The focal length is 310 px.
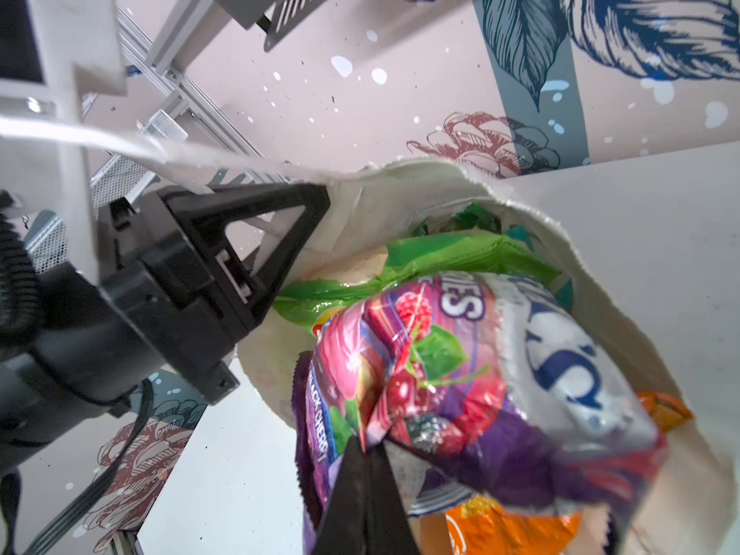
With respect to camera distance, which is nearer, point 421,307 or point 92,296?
point 421,307

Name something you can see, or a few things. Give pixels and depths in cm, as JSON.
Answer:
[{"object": "berry-printed packet", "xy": [426, 379], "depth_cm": 8.2}]

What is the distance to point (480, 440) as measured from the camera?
0.252 ft

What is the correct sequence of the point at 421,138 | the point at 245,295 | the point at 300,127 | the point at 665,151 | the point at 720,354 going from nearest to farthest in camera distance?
the point at 245,295 → the point at 720,354 → the point at 665,151 → the point at 421,138 → the point at 300,127

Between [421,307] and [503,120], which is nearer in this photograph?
[421,307]

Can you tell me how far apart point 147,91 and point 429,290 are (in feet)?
2.455

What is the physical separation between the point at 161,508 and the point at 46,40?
2.309ft

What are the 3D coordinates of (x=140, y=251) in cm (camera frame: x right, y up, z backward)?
(-7.5, 0.8, -10.0)

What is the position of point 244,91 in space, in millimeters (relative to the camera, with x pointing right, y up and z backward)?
(-241, 332, -586)

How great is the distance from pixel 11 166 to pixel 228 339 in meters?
0.085

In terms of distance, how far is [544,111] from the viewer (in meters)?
0.409

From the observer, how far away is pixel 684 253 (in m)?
0.309

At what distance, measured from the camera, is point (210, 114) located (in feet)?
2.134

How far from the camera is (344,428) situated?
0.089 m

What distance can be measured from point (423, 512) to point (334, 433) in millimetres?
35

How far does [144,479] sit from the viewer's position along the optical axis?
0.621 meters

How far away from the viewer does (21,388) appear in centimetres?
10.5

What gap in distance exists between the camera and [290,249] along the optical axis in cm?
16.9
